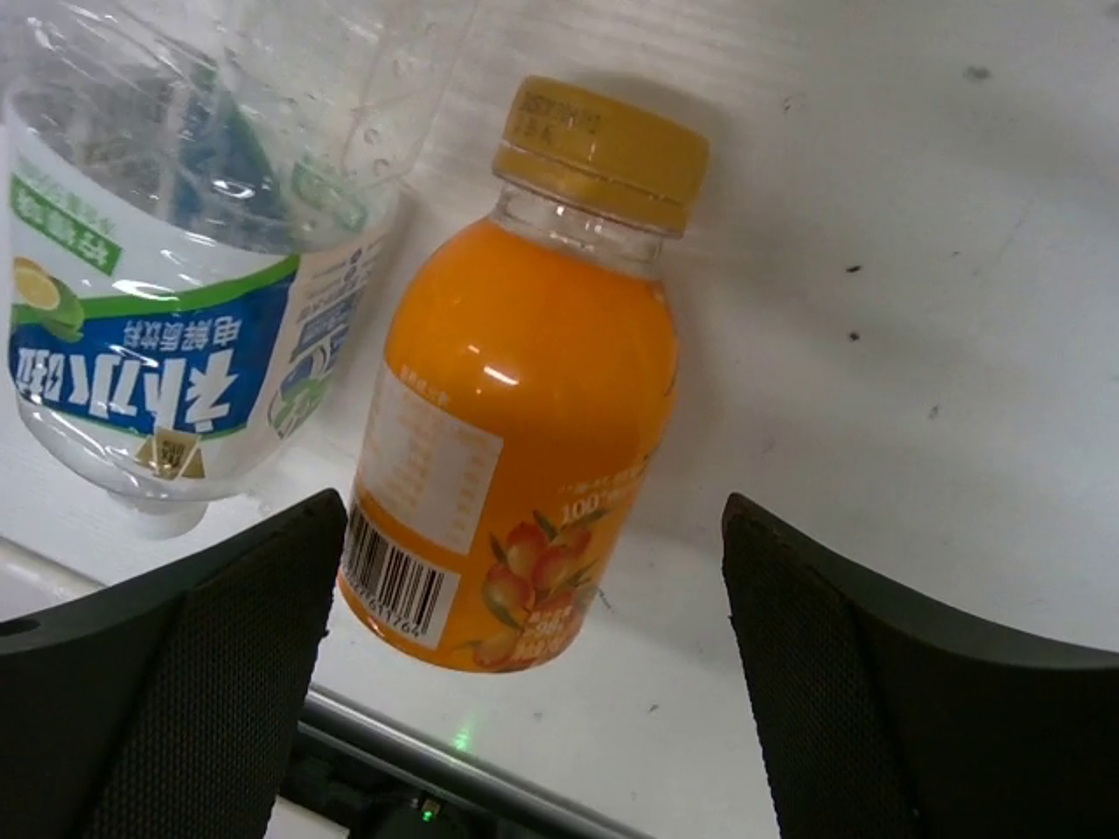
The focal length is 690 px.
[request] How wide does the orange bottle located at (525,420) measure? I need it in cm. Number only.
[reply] 5.8
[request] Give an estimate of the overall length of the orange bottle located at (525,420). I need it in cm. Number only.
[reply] 11.5
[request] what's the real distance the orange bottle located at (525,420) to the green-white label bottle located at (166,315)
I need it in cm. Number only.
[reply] 7.5
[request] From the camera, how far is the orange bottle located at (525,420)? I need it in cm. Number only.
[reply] 12.4
